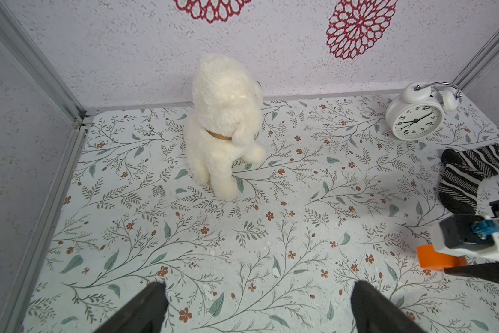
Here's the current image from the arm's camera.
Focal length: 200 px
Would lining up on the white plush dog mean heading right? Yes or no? no
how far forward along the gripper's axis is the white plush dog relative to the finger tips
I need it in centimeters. ~23.0 cm
